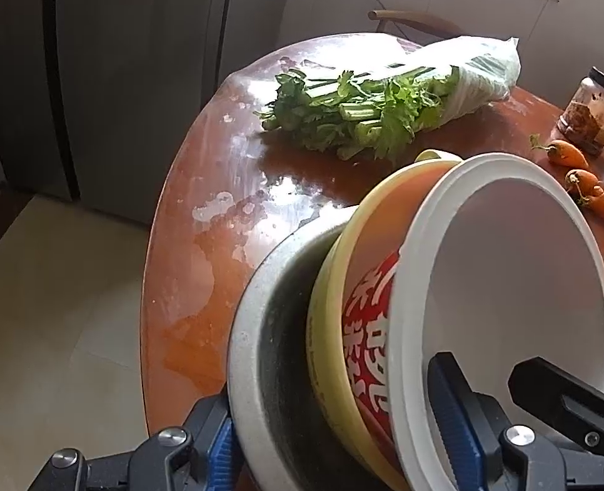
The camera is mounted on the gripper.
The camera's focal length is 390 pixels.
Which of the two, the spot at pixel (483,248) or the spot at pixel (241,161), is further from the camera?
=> The spot at pixel (241,161)
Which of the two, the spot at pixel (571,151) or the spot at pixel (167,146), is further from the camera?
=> The spot at pixel (167,146)
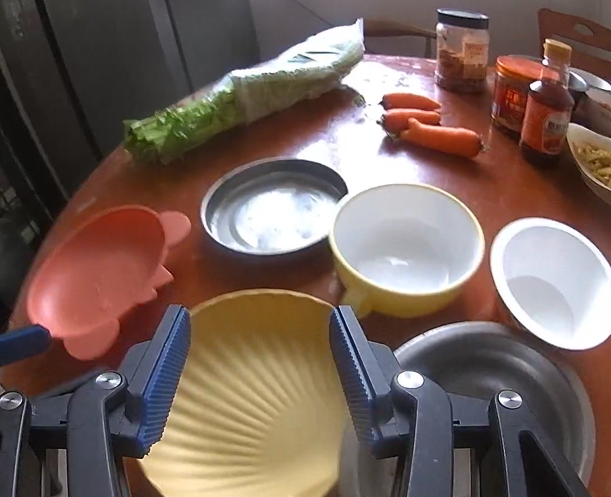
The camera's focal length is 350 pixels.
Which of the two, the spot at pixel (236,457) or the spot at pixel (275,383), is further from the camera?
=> The spot at pixel (275,383)
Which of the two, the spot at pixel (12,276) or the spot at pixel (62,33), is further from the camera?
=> The spot at pixel (12,276)
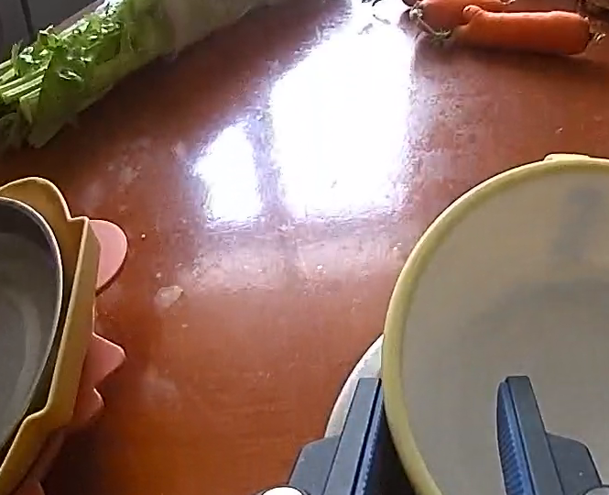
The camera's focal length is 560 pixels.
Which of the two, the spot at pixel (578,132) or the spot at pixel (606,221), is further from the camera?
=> The spot at pixel (578,132)
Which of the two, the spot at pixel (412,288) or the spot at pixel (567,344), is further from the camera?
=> The spot at pixel (567,344)
